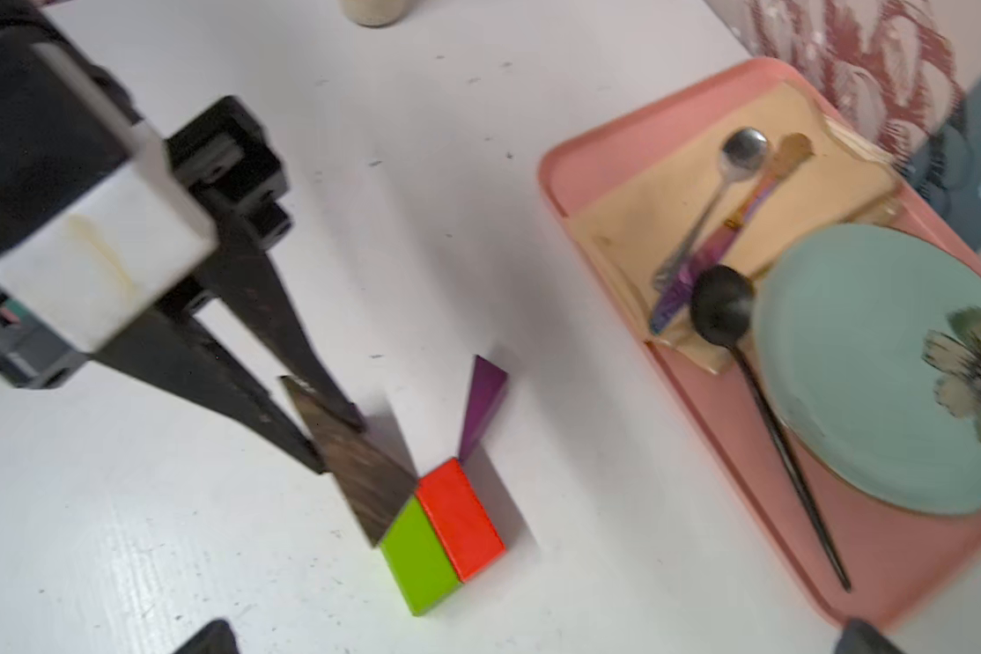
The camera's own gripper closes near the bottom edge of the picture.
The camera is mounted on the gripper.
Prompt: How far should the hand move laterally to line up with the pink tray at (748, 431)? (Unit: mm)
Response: Right 139 millimetres

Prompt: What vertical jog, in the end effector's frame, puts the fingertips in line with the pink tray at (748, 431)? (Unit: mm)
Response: Down 157 millimetres

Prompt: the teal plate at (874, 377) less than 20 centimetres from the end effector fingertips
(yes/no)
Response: No

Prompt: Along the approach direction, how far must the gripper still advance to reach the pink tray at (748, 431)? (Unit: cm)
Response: Approximately 26.3 centimetres

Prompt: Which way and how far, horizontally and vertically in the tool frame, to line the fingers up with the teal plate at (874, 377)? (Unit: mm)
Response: Right 231 millimetres, down 133 millimetres

